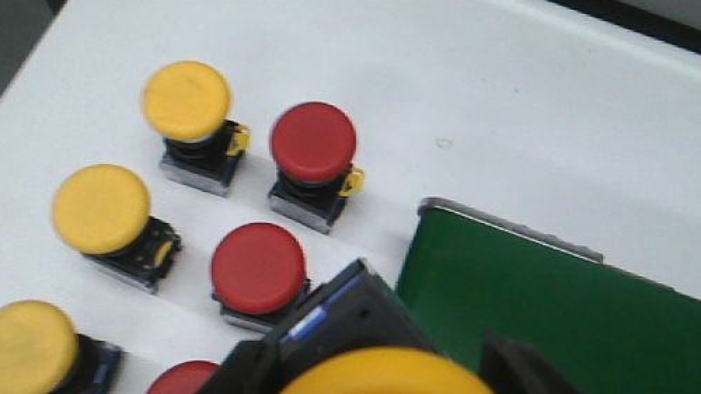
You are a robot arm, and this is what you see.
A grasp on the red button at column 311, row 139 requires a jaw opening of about 36 millimetres.
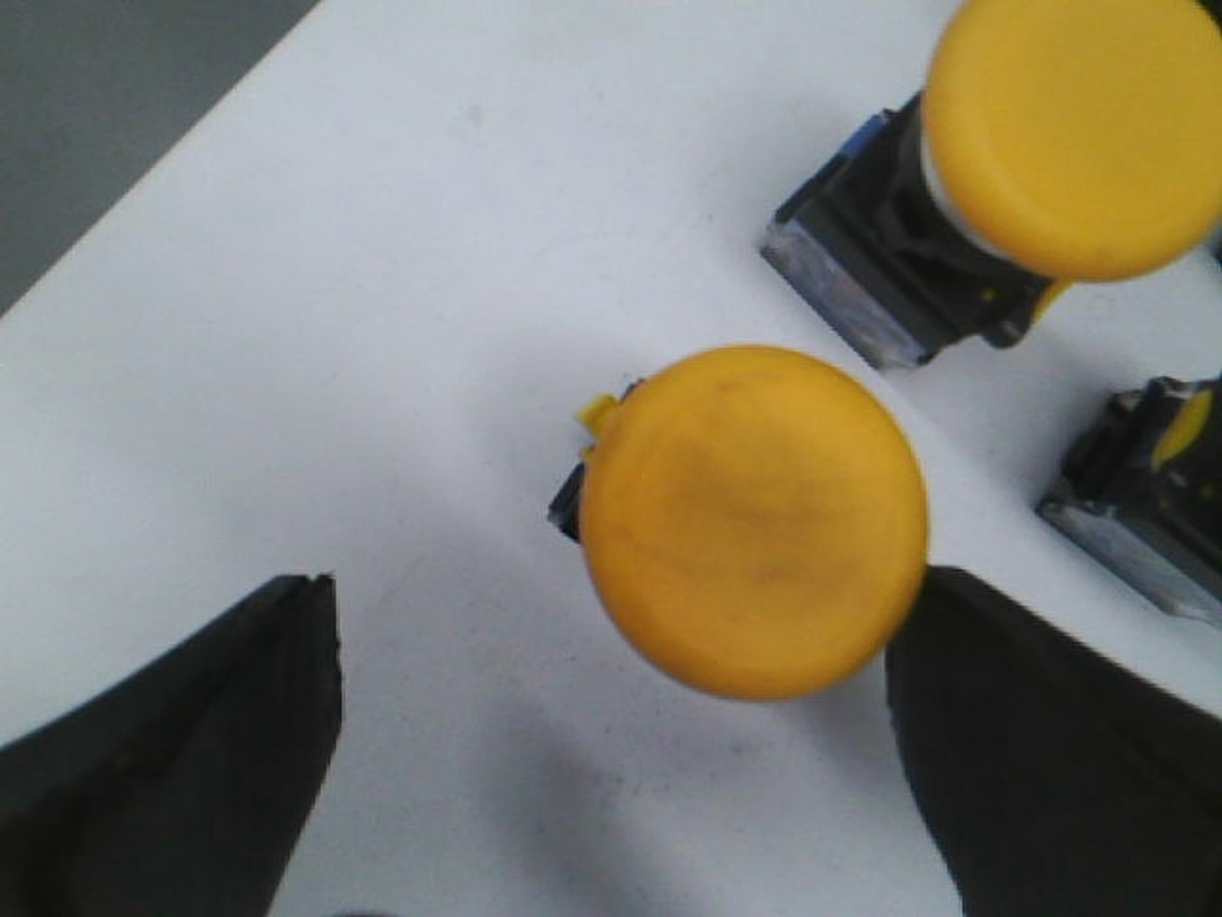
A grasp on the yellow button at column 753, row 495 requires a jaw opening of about 37 millimetres.
